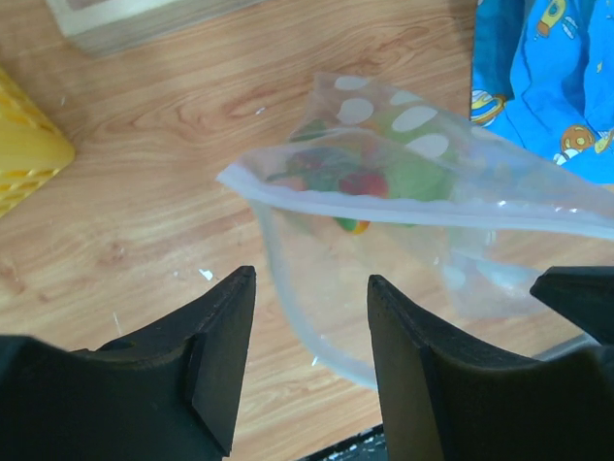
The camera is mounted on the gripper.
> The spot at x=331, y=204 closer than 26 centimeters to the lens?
Yes
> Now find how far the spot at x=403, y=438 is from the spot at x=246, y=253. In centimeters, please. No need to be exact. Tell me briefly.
From the spot at x=246, y=253 to the spot at x=403, y=438 it is 29 centimeters.
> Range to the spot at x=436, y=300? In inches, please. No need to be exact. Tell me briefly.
The distance from the camera to the spot at x=436, y=300 is 16 inches.
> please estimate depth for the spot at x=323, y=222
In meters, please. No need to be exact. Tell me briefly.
Relative to the camera, the spot at x=323, y=222 sits at a depth of 0.37 meters.
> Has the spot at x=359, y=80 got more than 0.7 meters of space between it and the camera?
No
